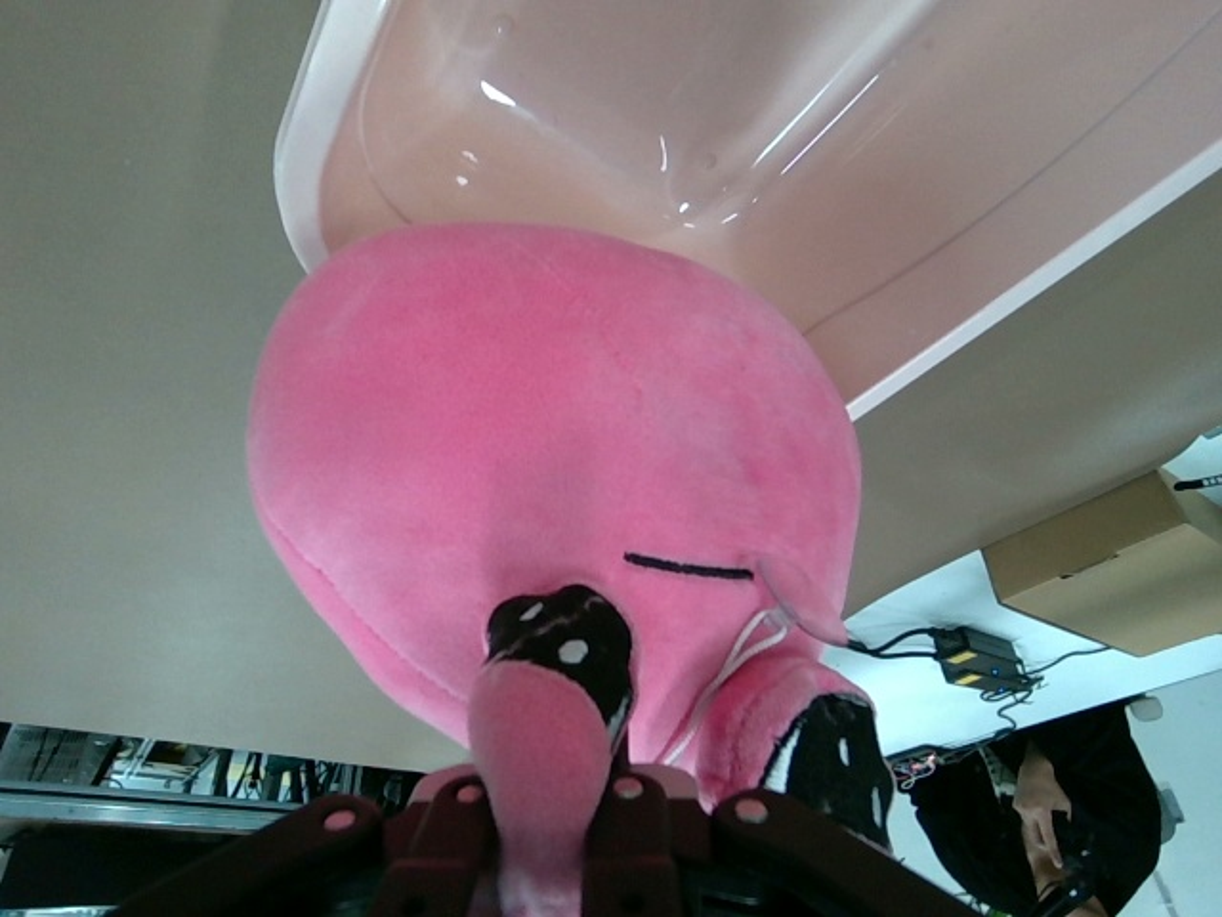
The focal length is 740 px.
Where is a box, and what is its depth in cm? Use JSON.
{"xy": [1121, 572], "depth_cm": 63.6}
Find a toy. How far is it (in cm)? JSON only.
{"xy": [558, 430], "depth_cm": 18.9}
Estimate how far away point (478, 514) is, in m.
0.181
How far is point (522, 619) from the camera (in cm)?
15.4
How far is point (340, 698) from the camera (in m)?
0.946
